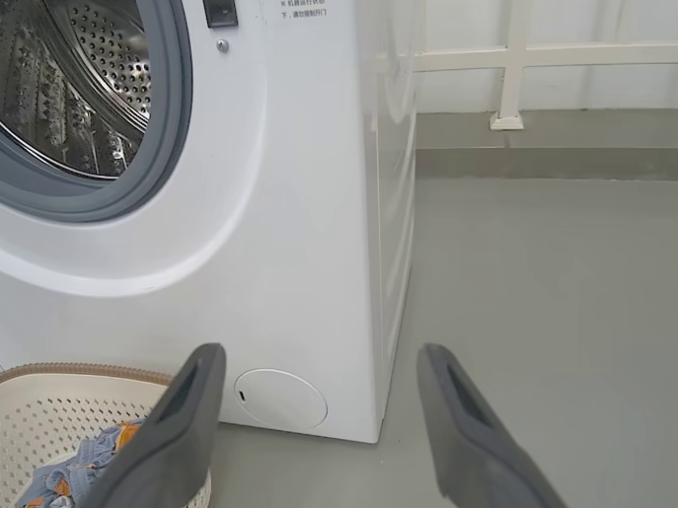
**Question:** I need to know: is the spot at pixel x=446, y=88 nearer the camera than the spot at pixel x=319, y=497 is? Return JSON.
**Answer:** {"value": false}

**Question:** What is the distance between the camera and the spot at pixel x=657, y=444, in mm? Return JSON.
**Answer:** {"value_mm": 526}

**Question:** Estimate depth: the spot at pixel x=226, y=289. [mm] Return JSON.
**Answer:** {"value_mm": 435}

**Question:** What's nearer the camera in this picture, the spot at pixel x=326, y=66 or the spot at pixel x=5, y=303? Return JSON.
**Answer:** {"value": "spot at pixel x=326, y=66"}

